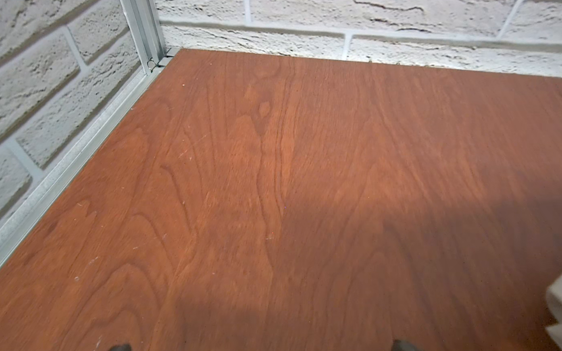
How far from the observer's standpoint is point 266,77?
0.342m

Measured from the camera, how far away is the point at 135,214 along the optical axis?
0.665 ft

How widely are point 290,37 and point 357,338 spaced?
1.218 ft

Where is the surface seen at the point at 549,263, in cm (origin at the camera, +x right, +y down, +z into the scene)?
(17.9, 5.6, 19.1)

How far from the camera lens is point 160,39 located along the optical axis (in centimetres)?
41.9

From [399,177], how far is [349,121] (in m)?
0.079

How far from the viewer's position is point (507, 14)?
1.172 feet

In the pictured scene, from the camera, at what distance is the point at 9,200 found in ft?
0.773

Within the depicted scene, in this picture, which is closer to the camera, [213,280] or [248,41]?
[213,280]

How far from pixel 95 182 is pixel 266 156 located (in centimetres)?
14.9

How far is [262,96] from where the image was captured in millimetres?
316

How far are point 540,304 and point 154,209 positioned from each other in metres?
0.265

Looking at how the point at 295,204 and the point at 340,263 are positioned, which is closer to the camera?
the point at 340,263

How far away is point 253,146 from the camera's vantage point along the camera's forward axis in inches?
10.20

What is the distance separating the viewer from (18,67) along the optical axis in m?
0.241

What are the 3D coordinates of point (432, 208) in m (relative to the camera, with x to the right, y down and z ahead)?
(0.117, 0.025, 0.218)

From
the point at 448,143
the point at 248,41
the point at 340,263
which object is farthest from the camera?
the point at 248,41

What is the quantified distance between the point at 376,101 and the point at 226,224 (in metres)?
0.216

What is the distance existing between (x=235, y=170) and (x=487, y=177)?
0.707ft

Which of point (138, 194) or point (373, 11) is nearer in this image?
point (138, 194)

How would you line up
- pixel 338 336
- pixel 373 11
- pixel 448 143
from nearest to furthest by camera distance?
1. pixel 338 336
2. pixel 448 143
3. pixel 373 11

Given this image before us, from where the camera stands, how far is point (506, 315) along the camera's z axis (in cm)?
16.5

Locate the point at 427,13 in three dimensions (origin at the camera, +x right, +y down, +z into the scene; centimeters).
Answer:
(17.9, -18.5, 36.6)
